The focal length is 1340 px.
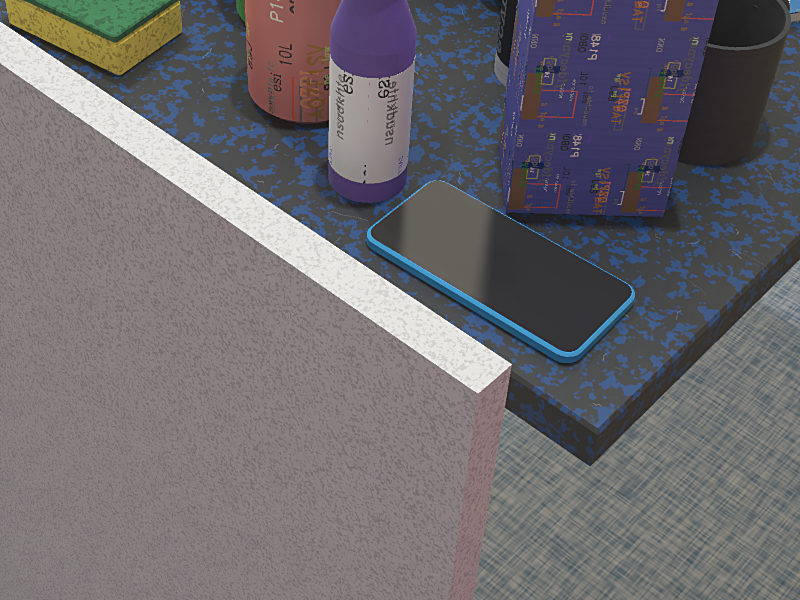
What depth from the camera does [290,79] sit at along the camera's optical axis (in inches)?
31.54

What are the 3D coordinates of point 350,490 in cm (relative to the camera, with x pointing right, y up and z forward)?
(-2.2, -8.5, 60.0)

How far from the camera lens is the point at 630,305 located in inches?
28.70

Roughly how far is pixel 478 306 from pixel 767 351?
1.368 m

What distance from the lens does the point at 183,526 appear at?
766 millimetres

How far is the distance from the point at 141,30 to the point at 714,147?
0.366 metres

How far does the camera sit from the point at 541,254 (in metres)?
0.747

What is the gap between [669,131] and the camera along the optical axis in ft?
2.428

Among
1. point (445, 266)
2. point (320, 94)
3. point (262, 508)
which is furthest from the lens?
point (320, 94)

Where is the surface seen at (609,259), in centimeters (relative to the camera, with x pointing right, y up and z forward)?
(11.9, 2.3, 75.9)

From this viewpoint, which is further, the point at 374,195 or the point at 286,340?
the point at 374,195

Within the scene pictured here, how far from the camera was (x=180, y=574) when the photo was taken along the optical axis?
812 mm

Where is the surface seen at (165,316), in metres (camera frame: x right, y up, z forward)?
(-0.112, -0.008, 0.636)

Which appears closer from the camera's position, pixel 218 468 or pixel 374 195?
pixel 218 468

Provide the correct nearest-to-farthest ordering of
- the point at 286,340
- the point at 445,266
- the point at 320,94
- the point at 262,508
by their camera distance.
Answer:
the point at 286,340
the point at 262,508
the point at 445,266
the point at 320,94

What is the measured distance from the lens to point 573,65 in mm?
707

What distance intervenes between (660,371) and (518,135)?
0.152 m

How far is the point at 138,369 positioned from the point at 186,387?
4.2 cm

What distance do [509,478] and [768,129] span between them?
1017 millimetres

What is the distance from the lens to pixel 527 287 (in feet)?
2.390

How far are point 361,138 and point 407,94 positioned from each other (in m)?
0.036

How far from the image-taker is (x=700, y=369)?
1.957 meters
